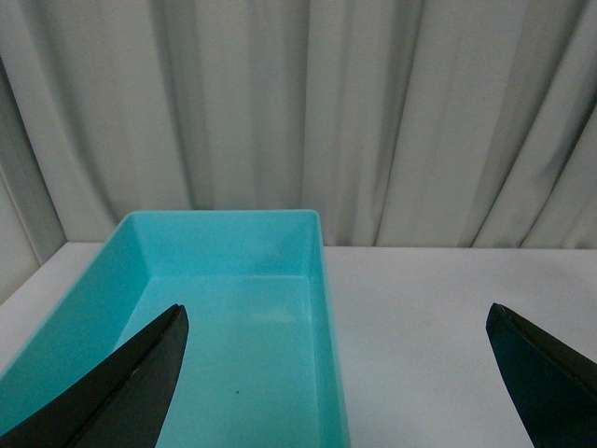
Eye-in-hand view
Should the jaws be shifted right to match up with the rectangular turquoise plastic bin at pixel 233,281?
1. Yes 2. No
2.
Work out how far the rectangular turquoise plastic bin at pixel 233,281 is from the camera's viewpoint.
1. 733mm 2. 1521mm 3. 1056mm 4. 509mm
4.
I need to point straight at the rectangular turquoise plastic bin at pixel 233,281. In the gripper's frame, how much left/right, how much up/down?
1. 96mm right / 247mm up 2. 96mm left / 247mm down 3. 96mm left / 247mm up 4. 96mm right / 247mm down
2.
